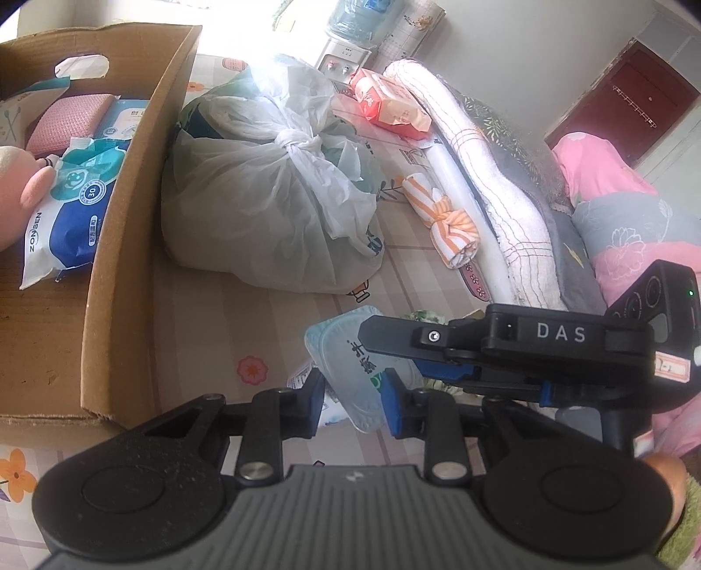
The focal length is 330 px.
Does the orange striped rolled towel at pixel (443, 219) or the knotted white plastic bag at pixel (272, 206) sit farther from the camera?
the orange striped rolled towel
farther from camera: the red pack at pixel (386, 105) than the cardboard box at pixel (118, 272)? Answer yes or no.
yes
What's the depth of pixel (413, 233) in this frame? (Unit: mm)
381 mm
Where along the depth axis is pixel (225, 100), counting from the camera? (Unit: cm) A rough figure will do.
20 cm
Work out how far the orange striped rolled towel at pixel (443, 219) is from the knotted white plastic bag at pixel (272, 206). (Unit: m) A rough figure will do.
0.23 m
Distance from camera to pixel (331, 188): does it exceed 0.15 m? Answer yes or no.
yes
